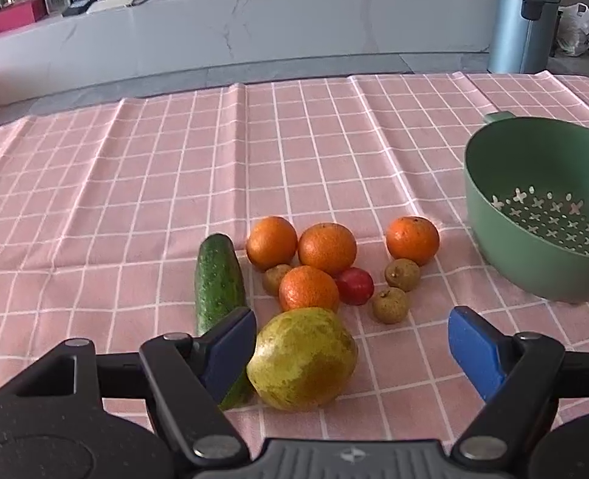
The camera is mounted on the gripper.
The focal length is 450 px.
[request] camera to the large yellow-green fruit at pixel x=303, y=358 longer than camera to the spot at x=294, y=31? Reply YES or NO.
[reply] NO.
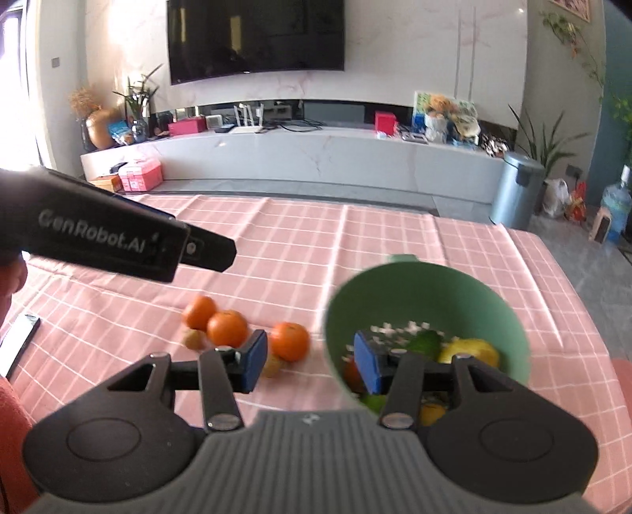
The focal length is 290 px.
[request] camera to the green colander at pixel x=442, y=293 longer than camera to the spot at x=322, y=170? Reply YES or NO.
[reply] NO.
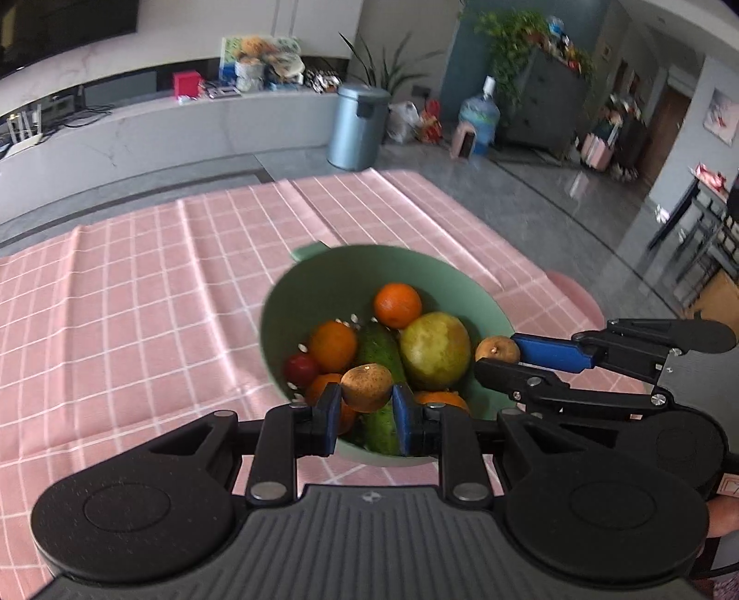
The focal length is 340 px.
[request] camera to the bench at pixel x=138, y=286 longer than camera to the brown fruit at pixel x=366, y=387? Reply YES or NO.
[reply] YES.
